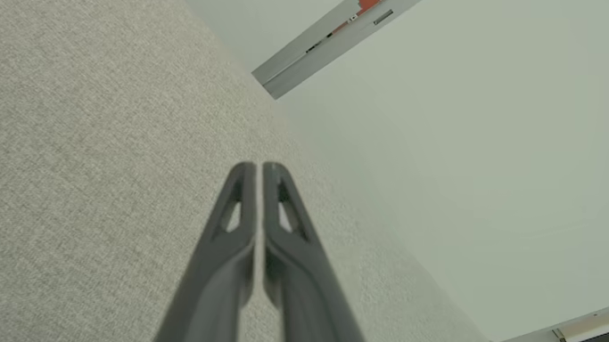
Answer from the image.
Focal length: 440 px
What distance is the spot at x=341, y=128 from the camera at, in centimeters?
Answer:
86.6 cm.
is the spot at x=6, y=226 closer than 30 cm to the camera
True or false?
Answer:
True.
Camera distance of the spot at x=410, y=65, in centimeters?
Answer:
78.7 cm.
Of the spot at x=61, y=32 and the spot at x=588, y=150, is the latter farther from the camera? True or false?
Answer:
True.
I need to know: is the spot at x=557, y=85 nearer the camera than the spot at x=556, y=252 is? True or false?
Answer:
True.
